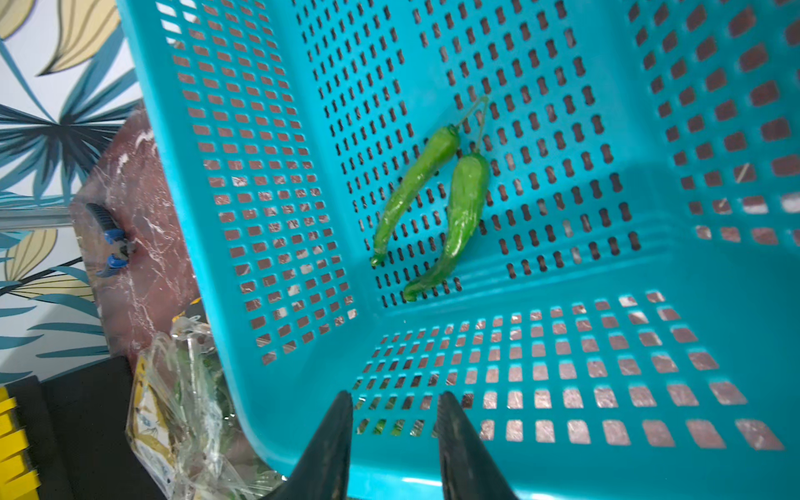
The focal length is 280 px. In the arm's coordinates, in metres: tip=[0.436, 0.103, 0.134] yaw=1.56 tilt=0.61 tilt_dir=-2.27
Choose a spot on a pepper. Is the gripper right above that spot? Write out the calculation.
Pepper: pixel (440, 150)
Going straight down, the gripper lands at: (466, 317)
Gap right in the image ≈ -0.018 m
Gap up in the image ≈ 0.099 m
Image right, in the arm's axes = (cos(yaw), sin(yaw)) = (cos(1.56), sin(1.56)) = (0.011, 1.000)
Image up, in the arm's axes = (-sin(yaw), cos(yaw)) = (-1.000, 0.011)
Move = gap right * image right + gap up * image up = -0.018 * (0.011, 1.000) + 0.099 * (-1.000, 0.011) = (-0.099, -0.017) m
Goal = tip + move = (0.436, 0.103) + (-0.099, -0.017) = (0.337, 0.086) m
Distance to move = sqrt((-0.099)^2 + (-0.017)^2) = 0.100 m
Lined up (within 0.02 m)? 0.100 >= 0.02, so no
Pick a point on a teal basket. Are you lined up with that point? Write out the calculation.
Teal basket: pixel (606, 332)
Going straight down, the gripper lands at: (466, 317)
Gap right in the image ≈ 0.069 m
Gap up in the image ≈ 0.012 m, after correcting for the viewing angle (in raw pixels, the point is below the landing spot)
Image right, in the arm's axes = (cos(yaw), sin(yaw)) = (cos(1.56), sin(1.56)) = (0.011, 1.000)
Image up, in the arm's axes = (-sin(yaw), cos(yaw)) = (-1.000, 0.011)
Move = gap right * image right + gap up * image up = 0.069 * (0.011, 1.000) + 0.012 * (-1.000, 0.011) = (-0.011, 0.069) m
Goal = tip + move = (0.436, 0.103) + (-0.011, 0.069) = (0.425, 0.172) m
Distance to move = sqrt((-0.011)^2 + 0.069^2) = 0.070 m
Lined up (within 0.02 m)? 0.070 >= 0.02, so no
